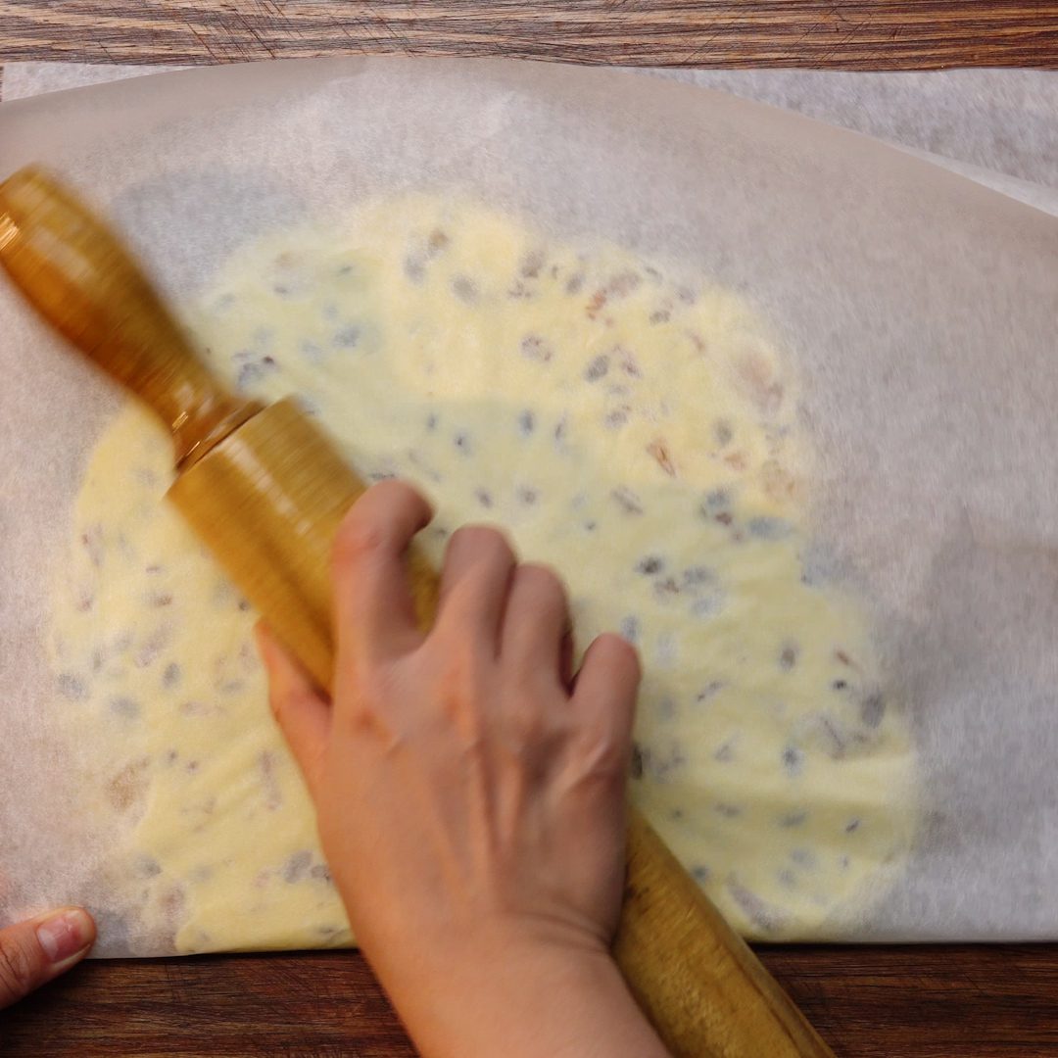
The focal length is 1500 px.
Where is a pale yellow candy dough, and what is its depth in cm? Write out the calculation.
Position in the image: (580, 489)
Endpoints: (78, 527), (859, 603)
Size in pixels = sqrt((859 - 78)^2 + (603 - 527)^2) = 785 px
True size ≈ 24.0 cm
Depth = focal length * true size / size in pixels = 1500 * 24.0 / 785 = 45.9 cm
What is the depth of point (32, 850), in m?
0.454
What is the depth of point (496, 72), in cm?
50.3
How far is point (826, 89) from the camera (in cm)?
55.3
